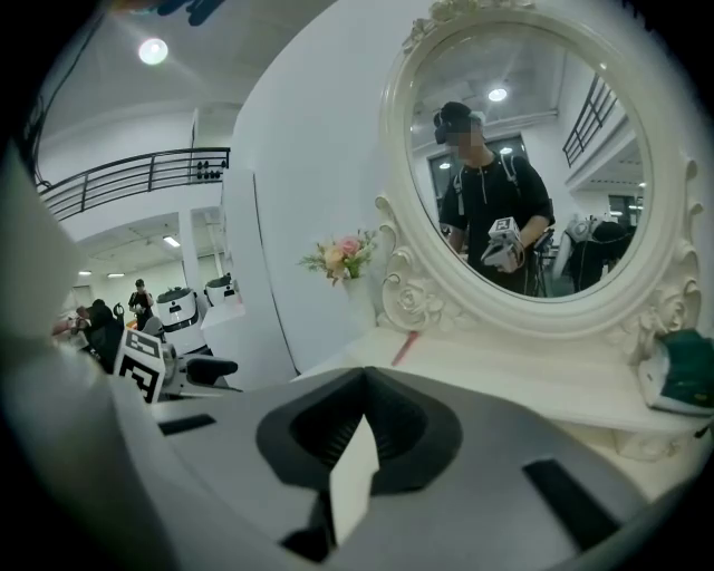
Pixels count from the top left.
which one closer to camera, the spot at (455,307) or the spot at (341,225)?

the spot at (455,307)

how far away is the spot at (414,274) from the camera in this shot

roughly 34.4cm

How much distance separates the camera from the spot at (237,273)?

roughly 113.1cm

Tell me by how much the spot at (295,259) is farther from the camera than the spot at (417,142).

roughly 55.6cm

I'd like to know the distance between the spot at (417,142) and the spot at (273,305).

roughly 144.1cm

